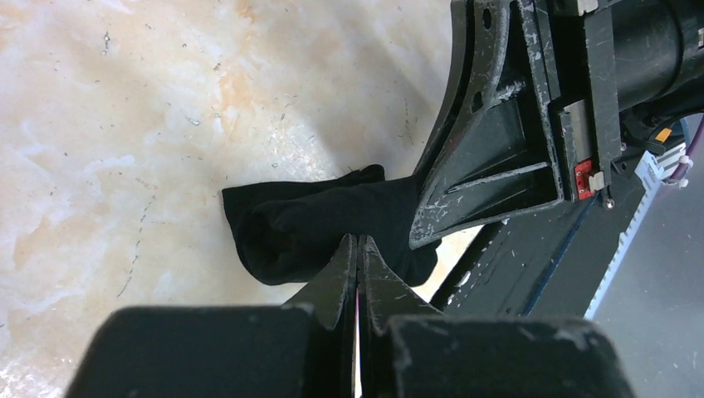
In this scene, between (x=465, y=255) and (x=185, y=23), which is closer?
(x=185, y=23)

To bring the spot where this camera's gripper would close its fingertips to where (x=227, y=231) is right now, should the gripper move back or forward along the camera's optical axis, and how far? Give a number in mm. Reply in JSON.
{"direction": "forward", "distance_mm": 39}

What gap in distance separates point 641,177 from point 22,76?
1.549 feet

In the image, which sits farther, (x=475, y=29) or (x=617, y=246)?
(x=617, y=246)

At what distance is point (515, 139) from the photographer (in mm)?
170

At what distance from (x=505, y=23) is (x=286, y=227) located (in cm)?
11.7

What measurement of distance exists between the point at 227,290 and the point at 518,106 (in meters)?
0.17

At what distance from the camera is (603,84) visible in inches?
5.43

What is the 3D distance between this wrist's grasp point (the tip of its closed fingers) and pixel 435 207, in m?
0.05

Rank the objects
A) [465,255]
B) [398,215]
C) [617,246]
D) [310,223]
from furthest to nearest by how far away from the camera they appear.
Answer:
[617,246]
[465,255]
[398,215]
[310,223]

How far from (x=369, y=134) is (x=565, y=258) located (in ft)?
0.66

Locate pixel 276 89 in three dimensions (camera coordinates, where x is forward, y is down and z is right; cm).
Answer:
(20.4, -6.3, -4.7)

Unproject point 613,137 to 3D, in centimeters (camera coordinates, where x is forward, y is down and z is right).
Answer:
(15.0, -2.6, 10.8)

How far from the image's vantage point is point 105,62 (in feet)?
0.55

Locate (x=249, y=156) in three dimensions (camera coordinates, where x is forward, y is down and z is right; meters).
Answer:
(0.195, -0.023, -0.059)

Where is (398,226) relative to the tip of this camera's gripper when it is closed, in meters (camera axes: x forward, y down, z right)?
(0.025, -0.006, 0.020)

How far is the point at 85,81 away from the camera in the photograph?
16.5 centimetres

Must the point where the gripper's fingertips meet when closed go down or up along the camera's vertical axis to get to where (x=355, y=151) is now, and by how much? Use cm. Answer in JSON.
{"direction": "up", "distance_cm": 4.9}

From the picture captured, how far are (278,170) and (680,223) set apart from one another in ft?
1.41

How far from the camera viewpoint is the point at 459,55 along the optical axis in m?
0.17

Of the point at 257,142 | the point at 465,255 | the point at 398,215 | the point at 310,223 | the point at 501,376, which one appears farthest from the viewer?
the point at 465,255

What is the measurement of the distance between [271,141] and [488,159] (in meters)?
0.12

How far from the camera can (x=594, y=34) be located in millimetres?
128

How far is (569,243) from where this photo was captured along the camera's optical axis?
29.7 cm

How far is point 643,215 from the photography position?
0.35 m

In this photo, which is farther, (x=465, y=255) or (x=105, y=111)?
(x=465, y=255)

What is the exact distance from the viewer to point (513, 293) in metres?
0.27
